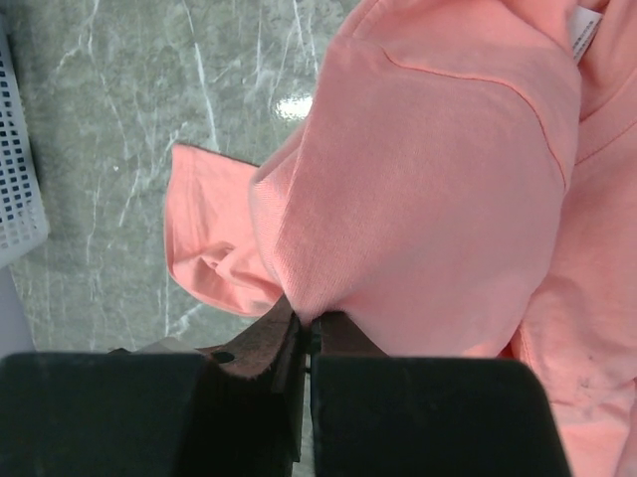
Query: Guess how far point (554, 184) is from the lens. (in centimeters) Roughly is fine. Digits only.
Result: 18
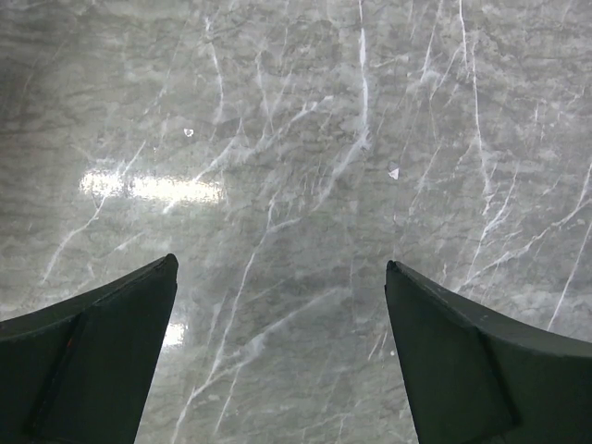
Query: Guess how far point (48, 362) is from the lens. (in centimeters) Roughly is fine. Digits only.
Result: 7
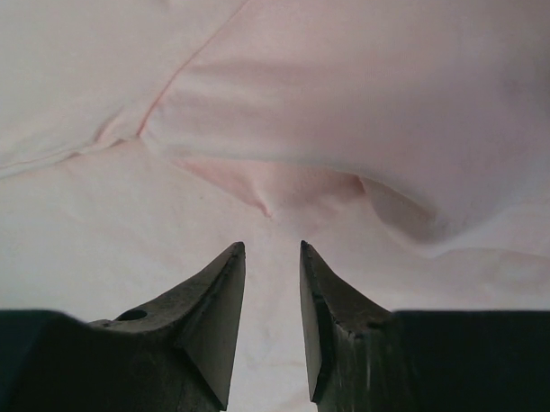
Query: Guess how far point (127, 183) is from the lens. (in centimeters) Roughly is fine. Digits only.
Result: 20
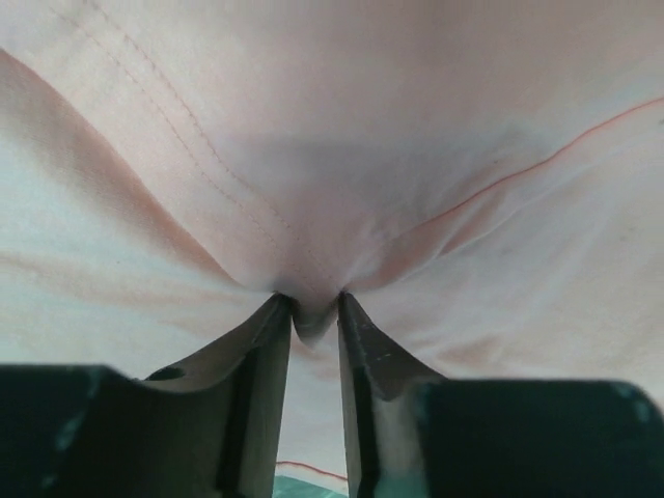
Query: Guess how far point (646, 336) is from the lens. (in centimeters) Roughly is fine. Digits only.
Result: 21
